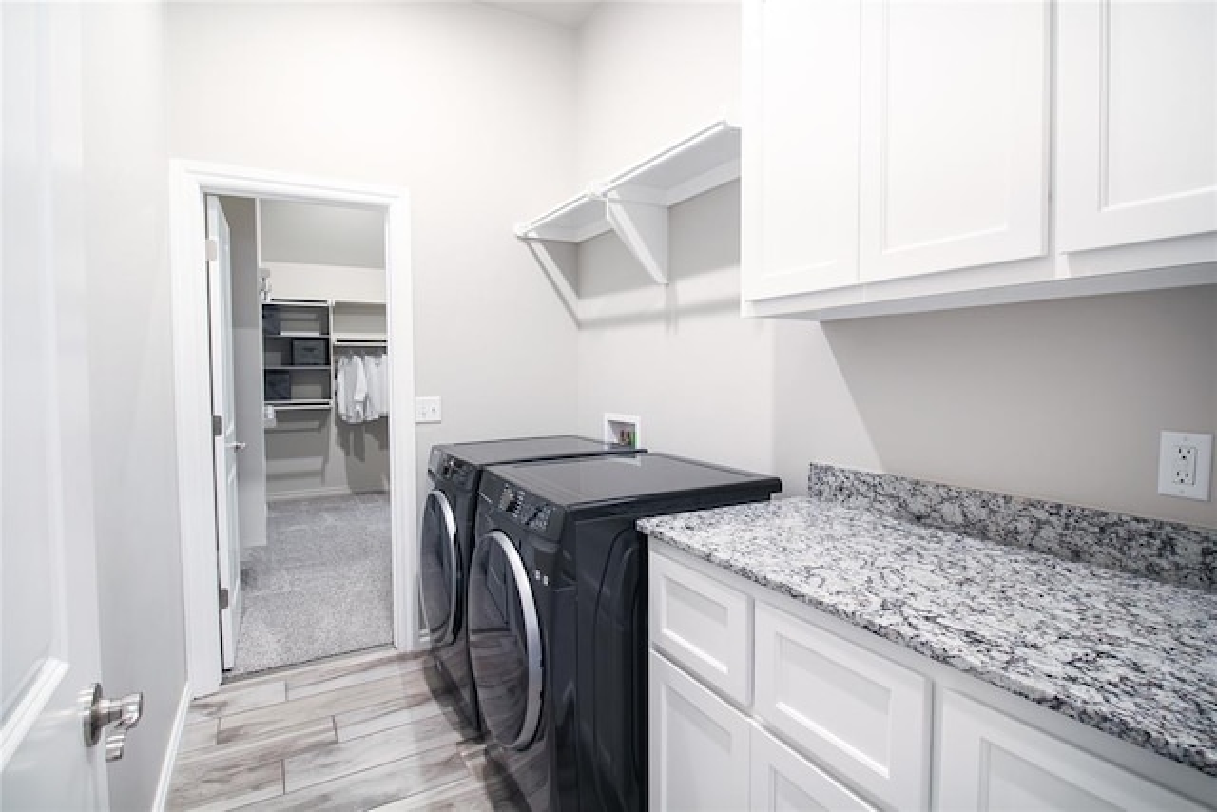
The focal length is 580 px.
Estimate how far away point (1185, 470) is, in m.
0.967
